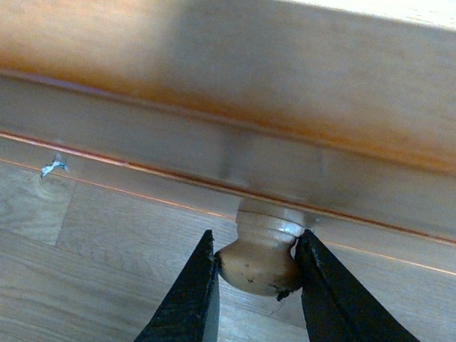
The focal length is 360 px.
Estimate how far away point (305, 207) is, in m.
0.091
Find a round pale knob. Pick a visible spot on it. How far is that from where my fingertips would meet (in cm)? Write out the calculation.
Where the fingertips would meet: at (248, 242), depth ~ 10.0 cm
Round pale knob: at (257, 263), depth ~ 8.7 cm
Ahead = object depth - fingertip depth = 8.7 - 10.0 = -1.3 cm
Right of the fingertips ~ 0.1 cm
Down from the fingertips ~ 0.2 cm
Total distance = sqrt(ahead**2 + right**2 + down**2) = sqrt((-1.3)**2 + 0.1**2 + 0.2**2) = 1.3 cm
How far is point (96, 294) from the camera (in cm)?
39.8
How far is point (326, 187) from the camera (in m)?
0.082
